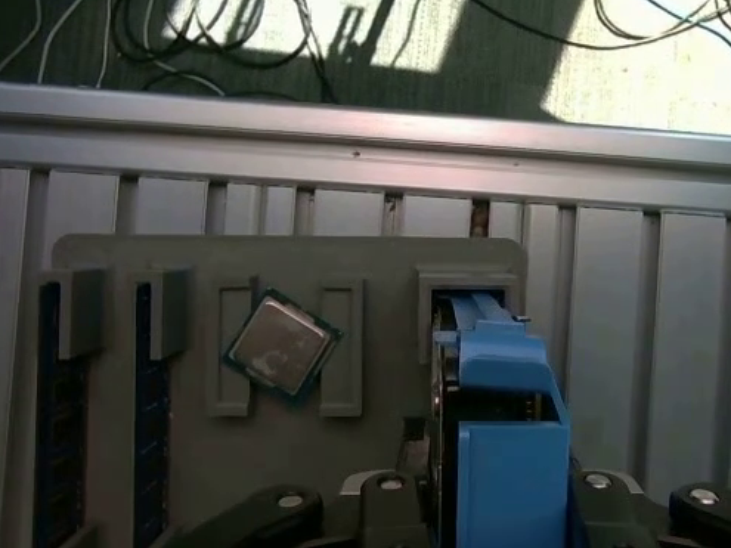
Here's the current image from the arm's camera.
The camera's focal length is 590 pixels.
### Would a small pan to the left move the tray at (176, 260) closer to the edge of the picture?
No.

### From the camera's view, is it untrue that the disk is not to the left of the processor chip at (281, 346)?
No.

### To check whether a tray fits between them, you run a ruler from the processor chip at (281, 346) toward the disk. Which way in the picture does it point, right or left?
Right.

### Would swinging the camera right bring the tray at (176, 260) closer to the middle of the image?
No.

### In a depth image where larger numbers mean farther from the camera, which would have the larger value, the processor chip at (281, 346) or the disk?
The processor chip.

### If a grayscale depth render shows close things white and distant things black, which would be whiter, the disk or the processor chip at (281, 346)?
The disk.

